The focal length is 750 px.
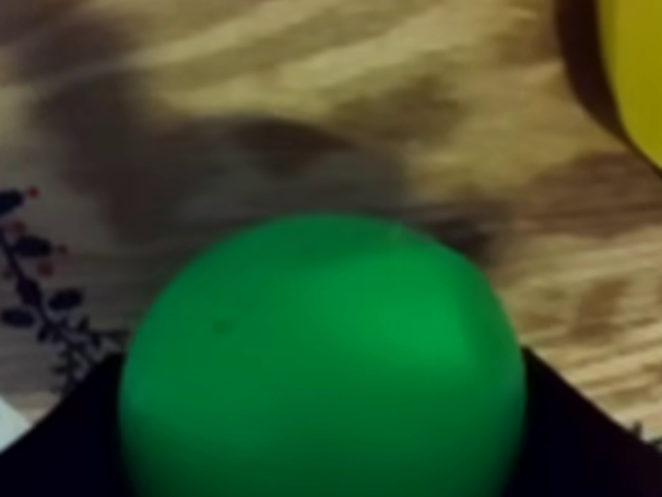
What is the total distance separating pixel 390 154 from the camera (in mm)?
159

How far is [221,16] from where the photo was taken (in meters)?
0.138

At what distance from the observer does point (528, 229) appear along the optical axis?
176 millimetres

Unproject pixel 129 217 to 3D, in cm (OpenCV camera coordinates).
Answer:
(-4.2, -0.6, 15.1)

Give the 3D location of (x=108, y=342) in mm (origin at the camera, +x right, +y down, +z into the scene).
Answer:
(-50, 21, 162)

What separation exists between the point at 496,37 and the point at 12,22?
98 millimetres

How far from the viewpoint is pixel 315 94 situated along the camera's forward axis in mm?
149

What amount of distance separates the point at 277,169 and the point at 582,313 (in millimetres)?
94

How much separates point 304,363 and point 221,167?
0.062 m

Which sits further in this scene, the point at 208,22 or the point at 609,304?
the point at 609,304

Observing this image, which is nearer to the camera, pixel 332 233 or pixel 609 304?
pixel 332 233

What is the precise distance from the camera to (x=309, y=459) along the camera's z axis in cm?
10.1

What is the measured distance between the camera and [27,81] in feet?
0.432

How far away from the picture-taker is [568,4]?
0.150m

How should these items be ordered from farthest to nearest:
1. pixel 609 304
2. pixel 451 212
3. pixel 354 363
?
1. pixel 609 304
2. pixel 451 212
3. pixel 354 363

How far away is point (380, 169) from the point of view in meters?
0.160

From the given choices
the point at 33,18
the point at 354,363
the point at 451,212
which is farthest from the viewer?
the point at 451,212

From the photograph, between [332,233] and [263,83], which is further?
[263,83]

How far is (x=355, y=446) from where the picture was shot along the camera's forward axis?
101mm

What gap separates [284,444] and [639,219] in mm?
123

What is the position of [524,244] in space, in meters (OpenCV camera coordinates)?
(0.047, -0.001, 0.178)

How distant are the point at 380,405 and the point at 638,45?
86 millimetres

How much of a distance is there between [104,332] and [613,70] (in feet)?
0.407
